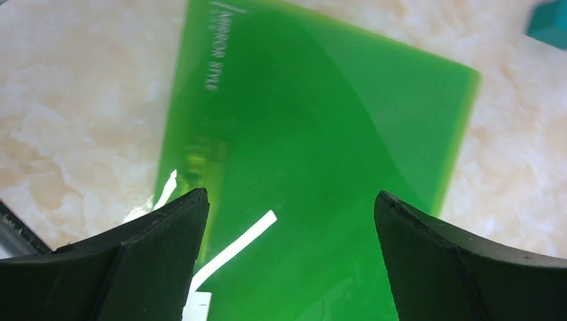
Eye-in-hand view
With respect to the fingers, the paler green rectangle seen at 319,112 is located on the right.
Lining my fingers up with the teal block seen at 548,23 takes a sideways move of 0.218 meters right.
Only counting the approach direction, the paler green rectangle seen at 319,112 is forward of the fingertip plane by 0.098 meters.
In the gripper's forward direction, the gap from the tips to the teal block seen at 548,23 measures 0.162 meters.
